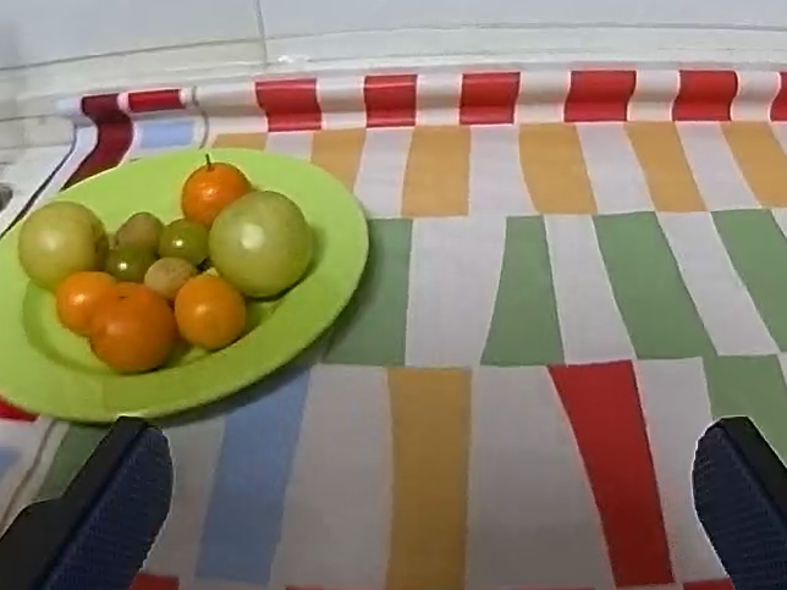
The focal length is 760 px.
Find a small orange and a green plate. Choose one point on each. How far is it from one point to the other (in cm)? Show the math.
Small orange: at (208, 299), depth ~ 32.0 cm
Green plate: at (38, 365), depth ~ 31.3 cm
Offset across the image ~ 9.2 cm
Depth offset = 32.0 - 31.3 = 0.7 cm
Straight-line distance = sqrt(offset across the image**2 + depth offset**2) = sqrt(9.2**2 + 0.7**2) = 9.2 cm
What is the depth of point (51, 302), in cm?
36.3
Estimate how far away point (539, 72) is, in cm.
48.5
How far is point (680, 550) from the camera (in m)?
0.237
